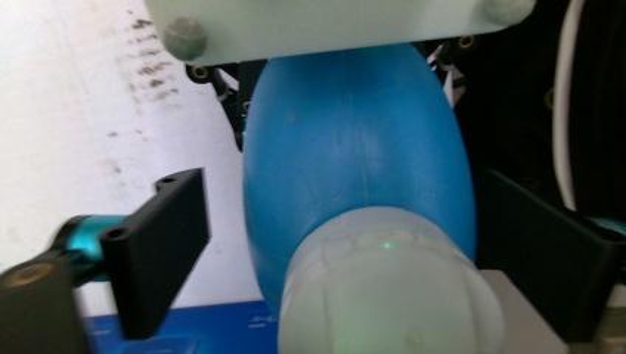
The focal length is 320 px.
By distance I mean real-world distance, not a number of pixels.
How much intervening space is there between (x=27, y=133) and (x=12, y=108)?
2.2cm

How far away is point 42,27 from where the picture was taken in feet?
0.828

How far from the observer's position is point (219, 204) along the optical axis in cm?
28.9

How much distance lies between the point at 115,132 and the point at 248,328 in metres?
0.204

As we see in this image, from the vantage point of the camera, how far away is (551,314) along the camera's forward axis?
74mm

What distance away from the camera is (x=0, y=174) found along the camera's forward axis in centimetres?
28.5

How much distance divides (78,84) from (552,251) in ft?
1.074

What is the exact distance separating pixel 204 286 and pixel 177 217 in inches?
10.07

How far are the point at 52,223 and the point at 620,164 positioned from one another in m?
0.555

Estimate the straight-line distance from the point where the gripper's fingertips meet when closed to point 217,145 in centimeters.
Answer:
18.9

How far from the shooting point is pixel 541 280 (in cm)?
7.7

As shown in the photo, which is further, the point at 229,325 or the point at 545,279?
the point at 229,325

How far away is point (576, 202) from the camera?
0.369m

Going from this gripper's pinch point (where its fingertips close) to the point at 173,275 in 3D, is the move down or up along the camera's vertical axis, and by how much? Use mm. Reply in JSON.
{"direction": "down", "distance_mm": 18}

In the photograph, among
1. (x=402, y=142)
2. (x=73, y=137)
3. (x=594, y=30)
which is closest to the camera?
(x=402, y=142)

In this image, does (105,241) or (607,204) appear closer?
(105,241)

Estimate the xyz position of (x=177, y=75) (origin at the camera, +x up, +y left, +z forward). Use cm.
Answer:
(8.3, 11.1, 26.1)

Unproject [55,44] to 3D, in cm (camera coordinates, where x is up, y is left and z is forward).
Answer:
(10.6, 20.7, 25.6)

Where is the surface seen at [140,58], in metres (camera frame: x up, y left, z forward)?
(0.096, 0.139, 0.258)

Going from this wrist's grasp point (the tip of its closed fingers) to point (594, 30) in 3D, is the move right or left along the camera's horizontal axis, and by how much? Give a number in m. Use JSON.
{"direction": "right", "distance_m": 0.254}

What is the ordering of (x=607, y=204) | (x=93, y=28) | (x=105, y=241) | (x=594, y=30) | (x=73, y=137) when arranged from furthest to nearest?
(x=607, y=204) → (x=594, y=30) → (x=73, y=137) → (x=93, y=28) → (x=105, y=241)

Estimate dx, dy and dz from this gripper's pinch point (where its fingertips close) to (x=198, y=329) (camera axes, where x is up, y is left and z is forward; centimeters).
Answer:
(-12.8, 11.1, 16.9)

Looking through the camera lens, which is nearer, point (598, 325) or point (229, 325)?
point (598, 325)

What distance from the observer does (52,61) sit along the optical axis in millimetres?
259

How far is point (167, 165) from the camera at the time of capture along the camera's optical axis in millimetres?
281

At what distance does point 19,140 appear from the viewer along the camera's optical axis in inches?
10.88

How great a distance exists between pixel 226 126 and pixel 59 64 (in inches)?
5.63
